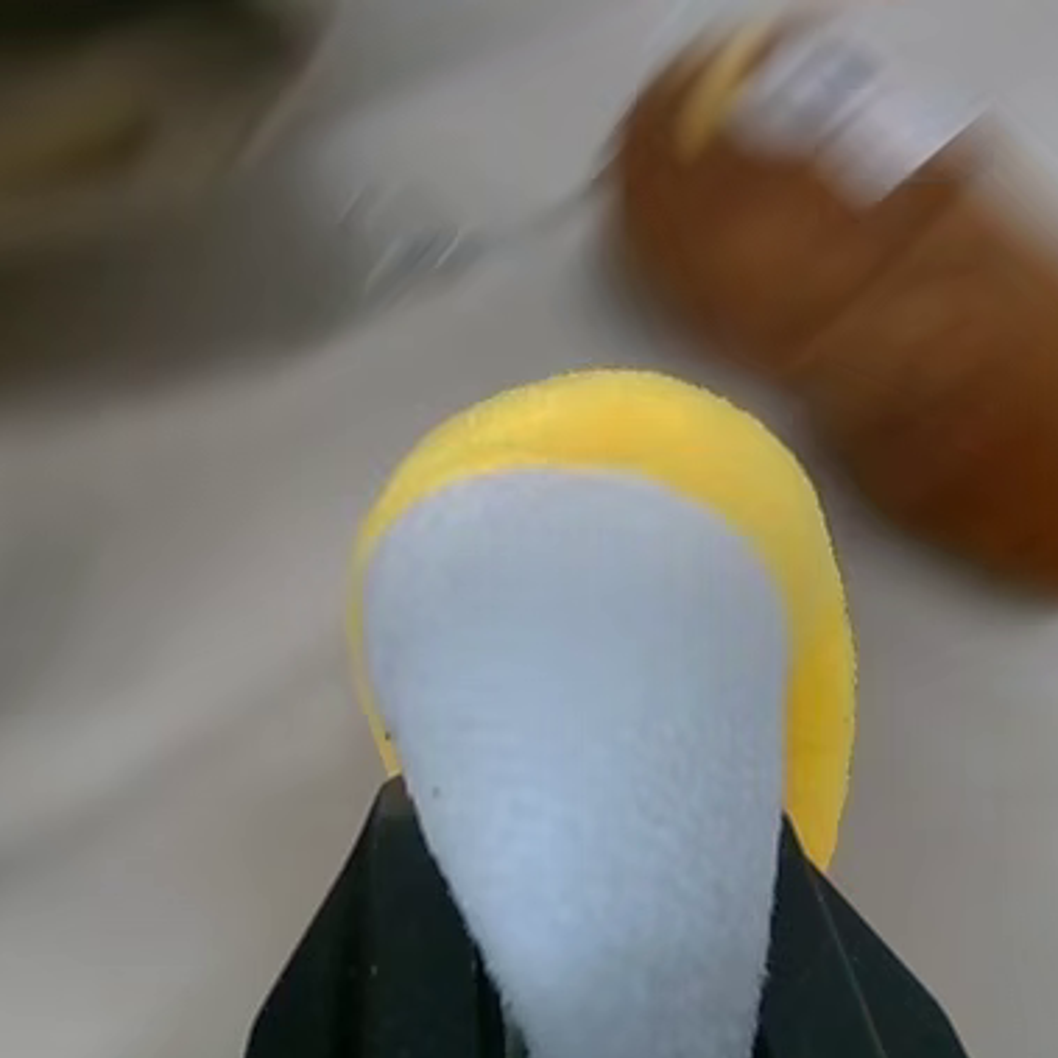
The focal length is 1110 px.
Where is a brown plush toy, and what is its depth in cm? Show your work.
Pixel: (808, 210)
Opposite edges: (810, 418), (1005, 215)
Apparent span = sqrt((1005 - 810)**2 + (418 - 215)**2) = 281 px
Physical span ~ 4.0 cm
Distance from the camera = focal length * physical span / apparent span = 1110 * 4.0 / 281 = 15.8 cm
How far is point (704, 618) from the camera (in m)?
0.071
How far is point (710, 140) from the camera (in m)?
0.168
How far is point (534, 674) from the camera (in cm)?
6.8
